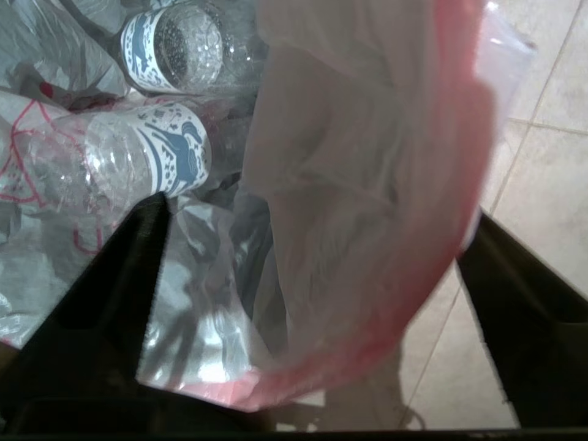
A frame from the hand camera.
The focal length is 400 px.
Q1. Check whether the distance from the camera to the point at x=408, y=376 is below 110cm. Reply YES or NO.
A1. YES.

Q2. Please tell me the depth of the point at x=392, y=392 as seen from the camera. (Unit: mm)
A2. That's 575mm.

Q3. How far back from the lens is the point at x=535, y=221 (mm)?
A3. 449mm or so.

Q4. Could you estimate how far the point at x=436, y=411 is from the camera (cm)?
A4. Close to 58.8cm.

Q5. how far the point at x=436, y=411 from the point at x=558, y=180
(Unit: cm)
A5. Somewhere around 37.2cm.

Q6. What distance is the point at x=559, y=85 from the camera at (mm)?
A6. The point at x=559, y=85 sits about 384mm away.

